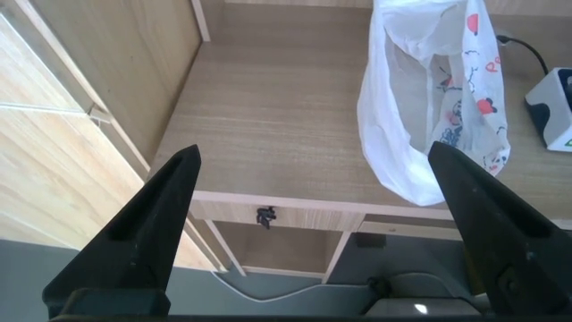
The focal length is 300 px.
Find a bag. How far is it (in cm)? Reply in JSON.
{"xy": [432, 95], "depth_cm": 47.8}
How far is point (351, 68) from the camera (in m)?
0.524
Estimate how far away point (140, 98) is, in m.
0.403
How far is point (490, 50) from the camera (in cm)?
41.8
